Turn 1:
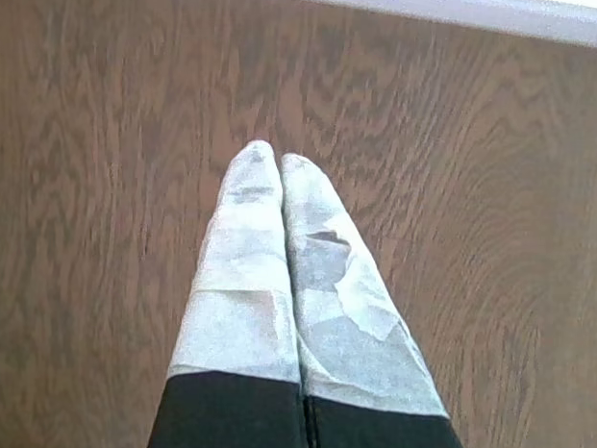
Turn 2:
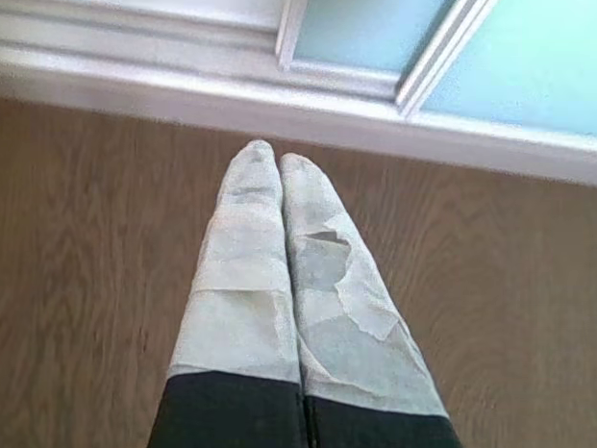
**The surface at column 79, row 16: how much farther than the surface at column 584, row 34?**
approx. 12.4 cm

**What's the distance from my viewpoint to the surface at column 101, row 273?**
approx. 64.4 cm

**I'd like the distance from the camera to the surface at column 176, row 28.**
approx. 66.3 cm

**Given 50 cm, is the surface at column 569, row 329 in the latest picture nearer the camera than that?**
no

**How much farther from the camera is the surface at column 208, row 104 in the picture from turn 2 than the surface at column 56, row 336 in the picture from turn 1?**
12.0 cm

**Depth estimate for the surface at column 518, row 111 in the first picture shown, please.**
approx. 62.2 cm

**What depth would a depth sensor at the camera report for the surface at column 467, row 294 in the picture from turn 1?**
approx. 61.7 cm

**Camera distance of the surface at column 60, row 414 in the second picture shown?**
approx. 59.9 cm

